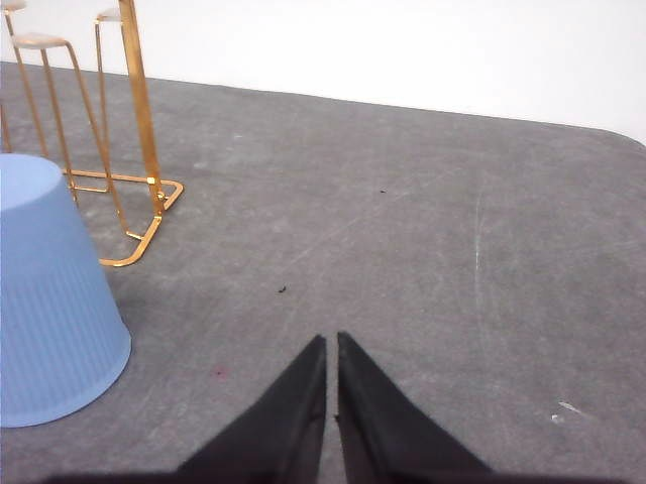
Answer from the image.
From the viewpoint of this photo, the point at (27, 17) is six hundred eighty-five millimetres away.
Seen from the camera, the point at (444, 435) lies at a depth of seventy-six millimetres.
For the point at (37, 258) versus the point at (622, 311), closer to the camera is the point at (37, 258).
